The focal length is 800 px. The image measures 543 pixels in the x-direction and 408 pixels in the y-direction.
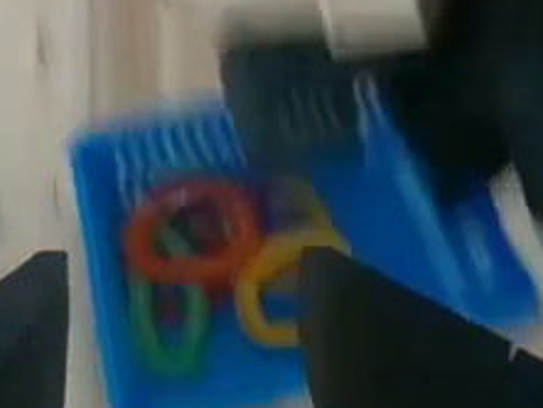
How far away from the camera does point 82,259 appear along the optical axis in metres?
0.34

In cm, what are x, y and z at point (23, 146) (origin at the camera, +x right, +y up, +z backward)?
(-11.5, 2.7, -35.7)

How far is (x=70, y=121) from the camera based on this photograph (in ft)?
1.20

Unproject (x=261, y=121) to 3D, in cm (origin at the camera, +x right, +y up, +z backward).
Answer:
(-0.4, 2.5, -24.4)

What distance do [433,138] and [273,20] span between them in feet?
0.56

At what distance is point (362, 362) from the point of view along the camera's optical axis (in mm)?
90

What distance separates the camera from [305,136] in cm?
24.4

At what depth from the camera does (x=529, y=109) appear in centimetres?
21.9

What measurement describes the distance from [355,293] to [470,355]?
0.056 feet

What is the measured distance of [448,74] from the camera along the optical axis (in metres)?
0.24

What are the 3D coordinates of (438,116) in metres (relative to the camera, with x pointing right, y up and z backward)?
(0.049, 0.027, -0.254)

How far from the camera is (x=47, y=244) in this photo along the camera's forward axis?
343mm

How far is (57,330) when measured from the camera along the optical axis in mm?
89

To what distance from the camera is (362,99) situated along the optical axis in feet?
0.82

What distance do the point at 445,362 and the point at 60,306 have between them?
4.1 cm
